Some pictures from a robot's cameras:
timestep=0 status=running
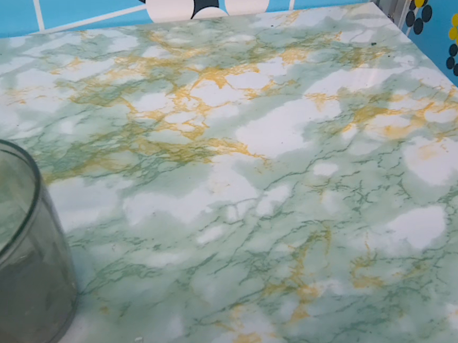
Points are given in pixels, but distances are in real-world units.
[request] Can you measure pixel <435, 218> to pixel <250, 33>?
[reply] about 9.6 in
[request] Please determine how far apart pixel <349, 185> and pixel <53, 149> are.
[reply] about 8.3 in
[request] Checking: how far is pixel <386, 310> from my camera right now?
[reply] about 7.2 in
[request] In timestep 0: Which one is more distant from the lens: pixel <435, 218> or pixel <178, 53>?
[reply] pixel <178, 53>
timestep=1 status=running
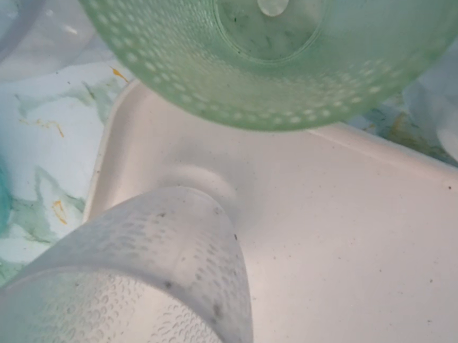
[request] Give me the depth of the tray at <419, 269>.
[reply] about 6.6 in
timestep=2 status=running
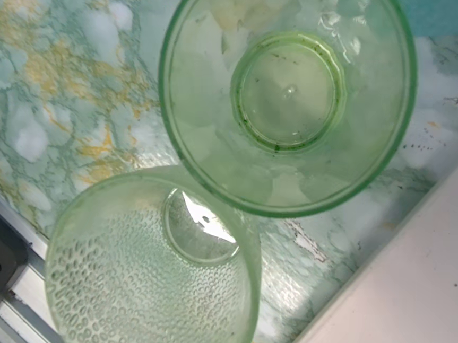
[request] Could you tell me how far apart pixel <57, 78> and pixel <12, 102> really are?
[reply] about 1.3 in
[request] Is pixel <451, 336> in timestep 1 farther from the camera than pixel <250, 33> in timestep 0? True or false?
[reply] false
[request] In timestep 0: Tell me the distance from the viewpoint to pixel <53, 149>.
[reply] about 10.3 in
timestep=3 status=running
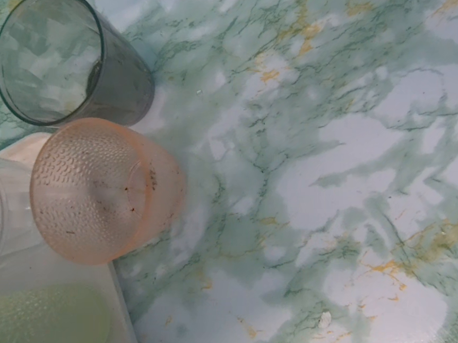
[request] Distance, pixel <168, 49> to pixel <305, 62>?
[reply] about 4.0 in
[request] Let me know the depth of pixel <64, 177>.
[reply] about 8.0 in
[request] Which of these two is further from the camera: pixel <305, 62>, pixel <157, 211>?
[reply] pixel <305, 62>
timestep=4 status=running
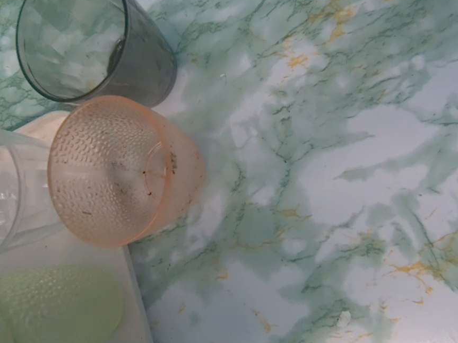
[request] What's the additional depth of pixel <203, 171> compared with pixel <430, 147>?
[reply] about 1.7 in
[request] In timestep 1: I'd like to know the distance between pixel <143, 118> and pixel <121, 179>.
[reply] about 1.2 in
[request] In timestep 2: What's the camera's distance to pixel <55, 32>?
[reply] about 7.7 in
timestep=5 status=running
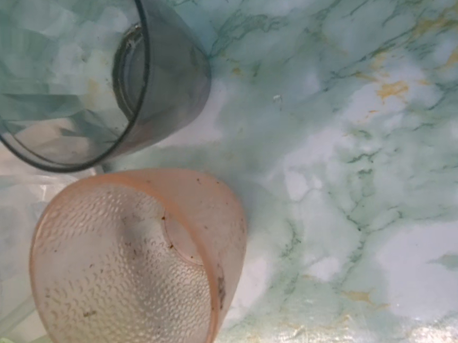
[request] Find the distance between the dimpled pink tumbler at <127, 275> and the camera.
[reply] about 6.7 in
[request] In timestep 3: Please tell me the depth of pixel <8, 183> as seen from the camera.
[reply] about 8.4 in
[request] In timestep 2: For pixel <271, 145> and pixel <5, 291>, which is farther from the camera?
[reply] pixel <5, 291>
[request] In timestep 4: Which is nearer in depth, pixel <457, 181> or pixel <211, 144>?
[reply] pixel <457, 181>
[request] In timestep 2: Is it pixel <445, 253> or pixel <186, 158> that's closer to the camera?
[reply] pixel <186, 158>
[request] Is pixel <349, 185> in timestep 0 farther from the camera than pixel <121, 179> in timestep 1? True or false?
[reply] true
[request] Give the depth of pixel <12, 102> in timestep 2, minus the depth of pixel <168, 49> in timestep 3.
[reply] -2.5 in
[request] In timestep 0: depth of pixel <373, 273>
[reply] about 7.7 in
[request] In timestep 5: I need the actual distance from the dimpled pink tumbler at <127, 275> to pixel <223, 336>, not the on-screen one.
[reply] about 2.7 in
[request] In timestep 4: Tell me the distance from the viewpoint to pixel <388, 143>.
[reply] about 8.6 in
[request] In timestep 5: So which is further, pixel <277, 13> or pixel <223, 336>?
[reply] pixel <223, 336>
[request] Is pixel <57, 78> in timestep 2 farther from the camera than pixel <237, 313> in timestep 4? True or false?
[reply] false
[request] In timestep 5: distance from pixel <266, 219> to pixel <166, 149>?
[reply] about 2.6 in
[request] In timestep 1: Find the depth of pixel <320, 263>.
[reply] about 6.8 in
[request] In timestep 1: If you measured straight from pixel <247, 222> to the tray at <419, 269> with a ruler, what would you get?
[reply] about 3.3 in
